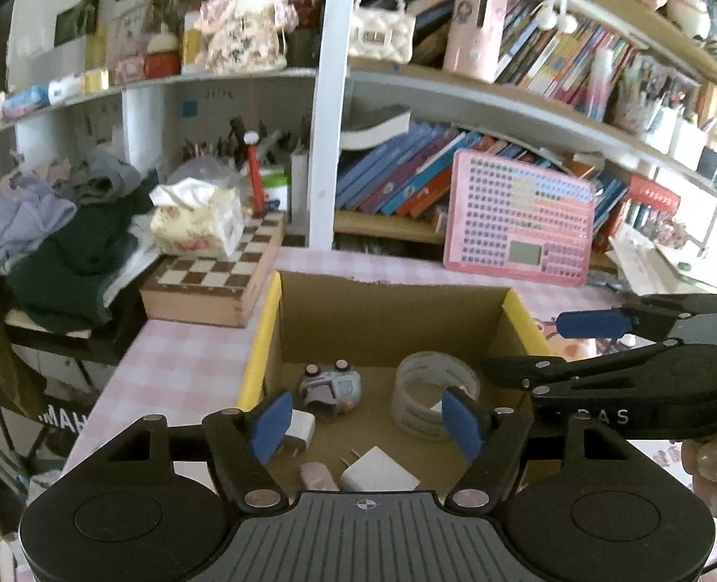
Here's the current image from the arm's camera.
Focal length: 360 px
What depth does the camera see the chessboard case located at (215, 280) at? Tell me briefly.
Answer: Approximately 42.2 cm.
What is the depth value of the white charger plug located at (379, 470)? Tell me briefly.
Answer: About 25.9 cm.
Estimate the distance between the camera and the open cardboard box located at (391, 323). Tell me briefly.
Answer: It's roughly 35.3 cm from the lens.
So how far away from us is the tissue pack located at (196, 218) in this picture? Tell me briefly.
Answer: I'd estimate 43.3 cm.
